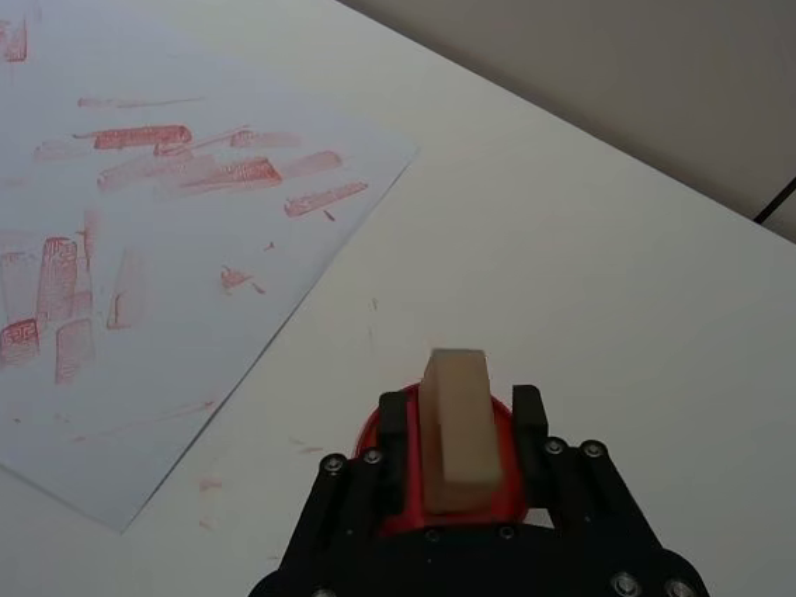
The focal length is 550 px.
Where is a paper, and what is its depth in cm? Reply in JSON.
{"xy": [180, 193], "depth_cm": 24.6}
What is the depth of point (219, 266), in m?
0.234
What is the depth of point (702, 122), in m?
0.317
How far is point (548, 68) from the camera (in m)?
0.342
